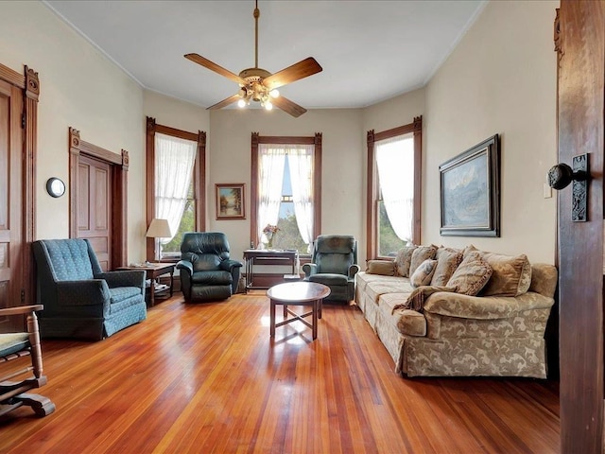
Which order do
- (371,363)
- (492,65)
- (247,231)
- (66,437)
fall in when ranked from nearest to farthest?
(66,437) → (371,363) → (492,65) → (247,231)

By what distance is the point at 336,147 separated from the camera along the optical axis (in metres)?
5.77

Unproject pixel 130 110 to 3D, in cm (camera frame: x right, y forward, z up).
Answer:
(-270, 479, 183)

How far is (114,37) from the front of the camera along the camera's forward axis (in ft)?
12.3

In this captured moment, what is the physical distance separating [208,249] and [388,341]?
3.50m

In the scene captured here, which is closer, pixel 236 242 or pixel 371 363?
pixel 371 363

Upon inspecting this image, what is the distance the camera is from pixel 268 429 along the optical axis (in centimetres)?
176

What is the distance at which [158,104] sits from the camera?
5.25 m

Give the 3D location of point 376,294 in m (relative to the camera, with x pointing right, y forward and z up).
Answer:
(0.80, 3.29, -0.73)

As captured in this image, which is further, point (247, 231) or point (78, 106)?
point (247, 231)

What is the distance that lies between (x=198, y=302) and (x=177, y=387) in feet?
8.63

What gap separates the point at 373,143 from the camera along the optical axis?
5.57m

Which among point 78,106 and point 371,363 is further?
point 78,106

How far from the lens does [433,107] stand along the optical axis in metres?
4.58

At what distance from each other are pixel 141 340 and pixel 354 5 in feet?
13.5

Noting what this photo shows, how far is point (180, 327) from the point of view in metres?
3.55

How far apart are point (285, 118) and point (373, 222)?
259 cm

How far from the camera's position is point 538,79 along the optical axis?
2.49 m

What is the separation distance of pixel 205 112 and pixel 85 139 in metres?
2.39

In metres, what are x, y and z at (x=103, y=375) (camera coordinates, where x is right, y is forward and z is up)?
(-1.58, 2.41, -1.17)

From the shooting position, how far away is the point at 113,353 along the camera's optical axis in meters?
2.83

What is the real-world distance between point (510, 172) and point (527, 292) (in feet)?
3.79

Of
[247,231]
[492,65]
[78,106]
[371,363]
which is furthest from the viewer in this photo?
[247,231]
